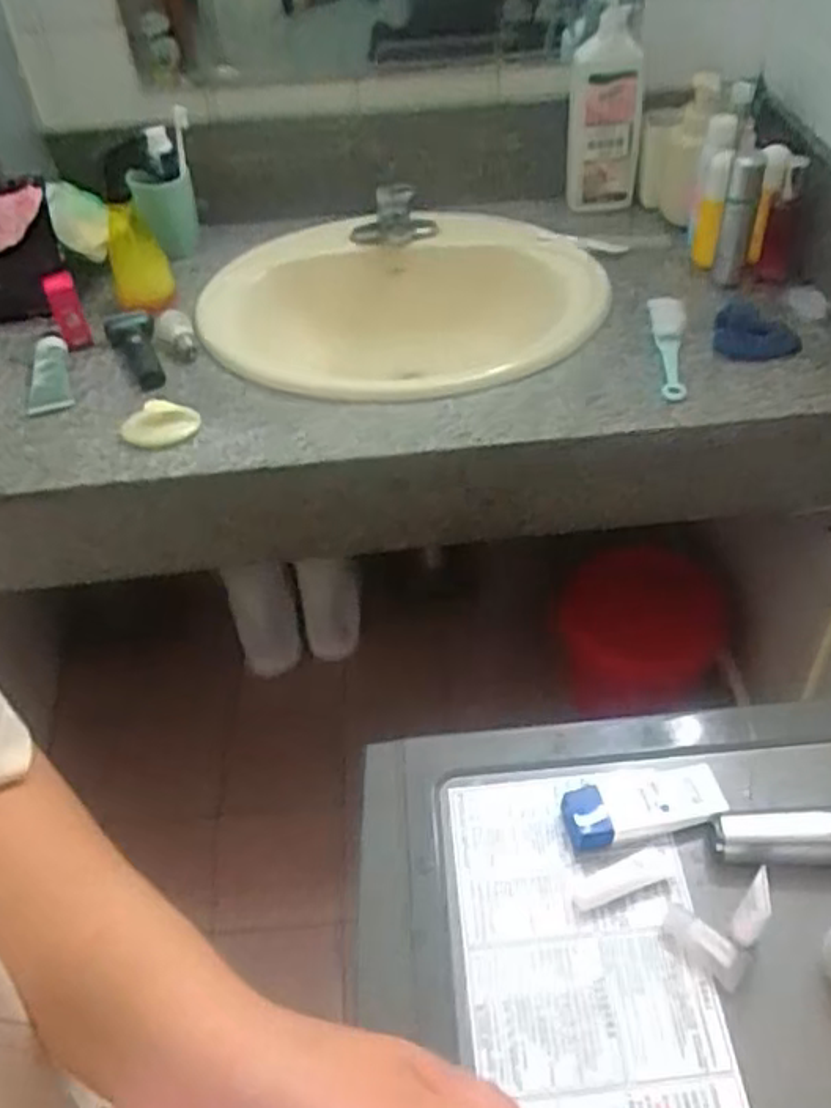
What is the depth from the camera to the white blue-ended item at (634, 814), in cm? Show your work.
Opposite edges: (562, 821), (720, 787)
Real size across the view ≈ 11.3 cm
Apparent size = sqrt((720 - 562)^2 + (821 - 787)^2) = 162 px
Focal length ≈ 890 px
Distance from the camera = focal length * real size / apparent size = 890 * 11.3 / 162 = 62.1 cm
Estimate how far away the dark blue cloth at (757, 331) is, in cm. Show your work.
Opposite edges: (712, 339), (801, 340)
Real size across the view ≈ 10.9 cm
Apparent size = sqrt((801 - 712)^2 + (340 - 339)^2) = 89 px
Distance from the camera = focal length * real size / apparent size = 890 * 10.9 / 89 = 109.0 cm
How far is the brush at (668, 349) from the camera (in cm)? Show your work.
Opposite edges: (664, 296), (681, 402)
Real size across the view ≈ 13.1 cm
Apparent size = sqrt((681 - 664)^2 + (402 - 296)^2) = 107 px
Distance from the camera = focal length * real size / apparent size = 890 * 13.1 / 107 = 109.0 cm
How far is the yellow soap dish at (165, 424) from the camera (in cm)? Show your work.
Opposite edges: (120, 426), (201, 426)
Real size across the view ≈ 8.9 cm
Apparent size = 201 - 120 = 81 px
Distance from the camera = focal length * real size / apparent size = 890 * 8.9 / 81 = 97.8 cm
